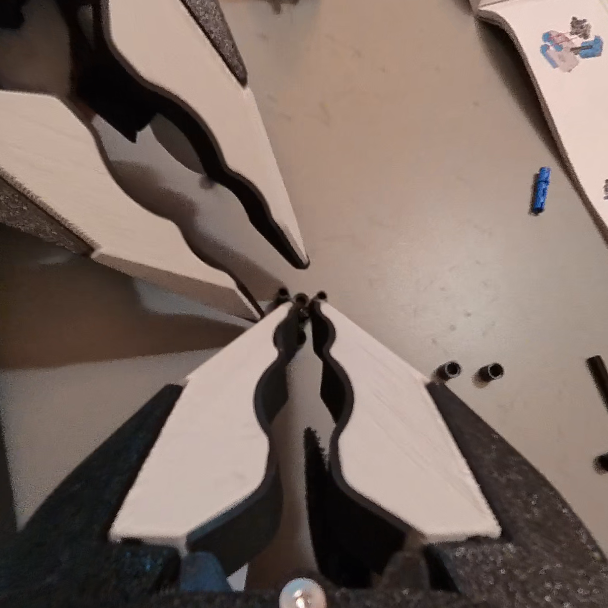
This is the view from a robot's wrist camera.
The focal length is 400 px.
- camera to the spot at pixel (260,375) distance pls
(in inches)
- 3.8 in
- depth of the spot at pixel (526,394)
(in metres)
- 0.175 m
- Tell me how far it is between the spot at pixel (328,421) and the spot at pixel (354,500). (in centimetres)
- 10.1 cm
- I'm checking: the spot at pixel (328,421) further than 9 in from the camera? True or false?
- false
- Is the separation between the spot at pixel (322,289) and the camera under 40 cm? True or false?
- true
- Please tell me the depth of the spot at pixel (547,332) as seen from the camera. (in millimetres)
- 185 mm
